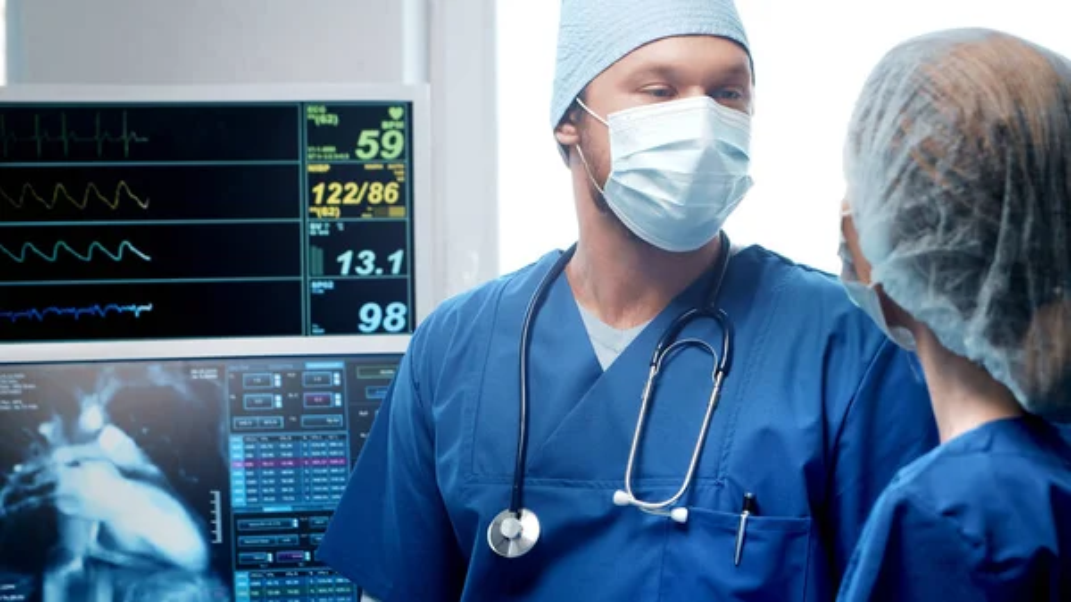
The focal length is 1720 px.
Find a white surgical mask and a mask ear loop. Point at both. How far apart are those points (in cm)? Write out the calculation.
White surgical mask: pixel (677, 170), depth ≈ 172.0 cm
Mask ear loop: pixel (582, 149), depth ≈ 179.4 cm
Difference in the image plane ≈ 9.7 cm
Depth difference = 179.4 - 172.0 = 7.4 cm
Straight-line distance = √(difference in the image plane² + depth difference²) = √(9.7² + 7.4²) = 12.2 cm
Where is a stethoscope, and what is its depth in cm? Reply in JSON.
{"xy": [516, 515], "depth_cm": 171.1}
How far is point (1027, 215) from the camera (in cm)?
136.0
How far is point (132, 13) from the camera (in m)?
2.31
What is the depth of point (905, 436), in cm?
164.5
